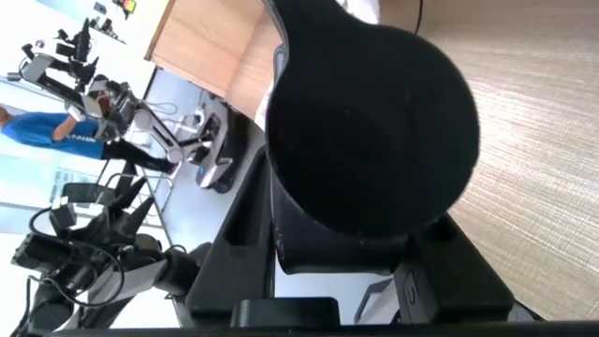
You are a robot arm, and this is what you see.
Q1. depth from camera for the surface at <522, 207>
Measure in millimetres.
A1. I'd estimate 332 mm.

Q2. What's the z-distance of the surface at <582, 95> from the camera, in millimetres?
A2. Approximately 326 mm.

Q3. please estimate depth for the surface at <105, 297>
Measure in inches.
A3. I'd estimate 20 in.

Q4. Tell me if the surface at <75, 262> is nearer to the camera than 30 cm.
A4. No.

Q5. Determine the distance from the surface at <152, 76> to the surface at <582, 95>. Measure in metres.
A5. It's about 3.66 m.

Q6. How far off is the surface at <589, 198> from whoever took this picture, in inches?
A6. The depth is 12 in.

